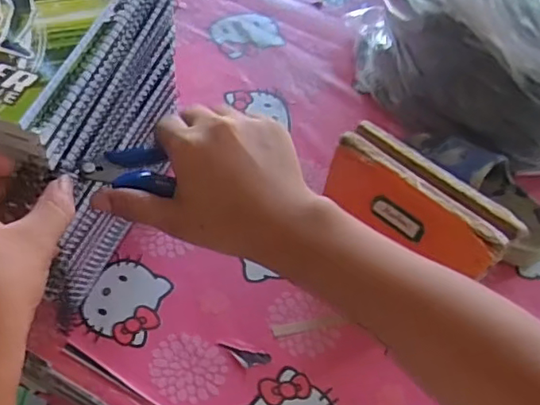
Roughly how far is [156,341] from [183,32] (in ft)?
1.230

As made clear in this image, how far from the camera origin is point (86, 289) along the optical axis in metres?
0.483

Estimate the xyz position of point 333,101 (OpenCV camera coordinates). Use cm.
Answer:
(6.5, -10.3, 64.8)

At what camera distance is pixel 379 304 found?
0.328m

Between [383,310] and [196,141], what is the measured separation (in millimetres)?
145

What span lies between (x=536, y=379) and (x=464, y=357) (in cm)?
3.6

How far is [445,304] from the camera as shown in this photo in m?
0.316

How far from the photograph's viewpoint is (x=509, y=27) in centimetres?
52.0

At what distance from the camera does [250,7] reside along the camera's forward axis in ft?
2.373

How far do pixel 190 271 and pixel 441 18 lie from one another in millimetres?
337

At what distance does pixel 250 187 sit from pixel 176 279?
21.3 cm

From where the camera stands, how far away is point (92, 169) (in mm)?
352

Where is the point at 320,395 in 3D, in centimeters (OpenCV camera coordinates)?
(4.2, 16.5, 45.8)

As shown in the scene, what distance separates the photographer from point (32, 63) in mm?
327

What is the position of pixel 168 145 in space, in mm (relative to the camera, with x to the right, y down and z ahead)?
(-62, -31, 342)

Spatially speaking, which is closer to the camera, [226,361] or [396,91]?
[226,361]

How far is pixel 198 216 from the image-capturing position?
1.080ft

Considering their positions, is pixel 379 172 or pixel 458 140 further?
pixel 458 140

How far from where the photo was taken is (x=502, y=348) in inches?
12.05

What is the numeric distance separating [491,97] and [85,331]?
1.463ft

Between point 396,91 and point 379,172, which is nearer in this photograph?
point 379,172
